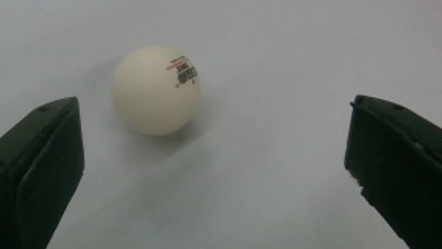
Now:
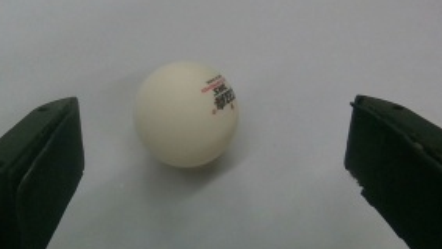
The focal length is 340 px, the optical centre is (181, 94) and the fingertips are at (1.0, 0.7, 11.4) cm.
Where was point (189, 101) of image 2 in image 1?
[156, 78]
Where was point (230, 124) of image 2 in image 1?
[192, 97]
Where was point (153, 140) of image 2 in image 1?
[128, 112]
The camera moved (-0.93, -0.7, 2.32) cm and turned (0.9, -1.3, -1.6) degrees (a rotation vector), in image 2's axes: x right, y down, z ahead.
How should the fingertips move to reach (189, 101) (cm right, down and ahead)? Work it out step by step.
In image 1: (156, 78)
Lens distortion: small
Corrected for the turn = (156, 78) rotated by (-0.9, 1.3, 1.6) degrees = (164, 83)
Shift in x = 164 - 189 = -25 px
Pixels from centre = 164 - 181 = -17 px
Depth = (focal length * move right - pixels from centre * move ahead) / shift = (340 * (-0.93) - (-17) * 2.32) / (-25) = (-316.2 - (-39.44)) / (-25) = -276.76 / (-25) = 11.1 cm
Right of the camera = (x - centre x) * depth / focal length = (189 - 181) * 11.1 / 340 = 0.3 cm
Down from the camera = (y - centre y) * depth / focal length = (101 - 94) * 11.1 / 340 = 0.2 cm
Offset = (right, down, depth) - fingertips = (0.3, 0.2, 11.1) - (1.0, 0.7, 11.4) = (-0.7, -0.5, -0.3) cm
If I closed now, would that point be between the fingertips? yes
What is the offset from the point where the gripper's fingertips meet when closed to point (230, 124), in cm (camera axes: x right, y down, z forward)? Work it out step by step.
In image 1: (192, 97)
Lens distortion: small
Corrected for the turn = (192, 97) rotated by (-0.9, 1.3, 1.6) degrees = (200, 103)
Shift in x = 200 - 230 = -30 px
Pixels from centre = 200 - 181 = 19 px
Depth = (focal length * move right - pixels from centre * move ahead) / shift = (340 * (-0.93) - 19 * 2.32) / (-30) = (-316.2 - 44.08) / (-30) = -360.28 / (-30) = 12.0 cm
Right of the camera = (x - centre x) * depth / focal length = (230 - 181) * 12.0 / 340 = 1.7 cm
Down from the camera = (y - centre y) * depth / focal length = (124 - 94) * 12.0 / 340 = 1.1 cm
Offset = (right, down, depth) - fingertips = (1.7, 1.1, 12.0) - (1.0, 0.7, 11.4) = (0.7, 0.4, 0.6) cm
If I closed now, would that point be between the fingertips? maybe
